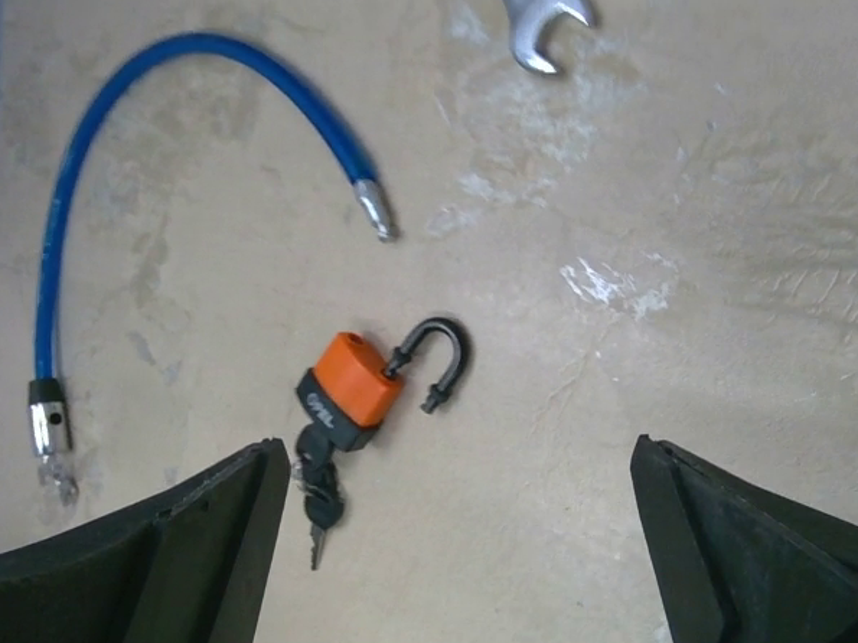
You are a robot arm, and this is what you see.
closer_to_gripper the black shackle @ (439,325) or the wrench @ (537,0) = The black shackle.
gripper approach distance the blue hose @ (196,43) = 31.3 centimetres.
the blue hose @ (196,43) L/R of the fingertips = Left.
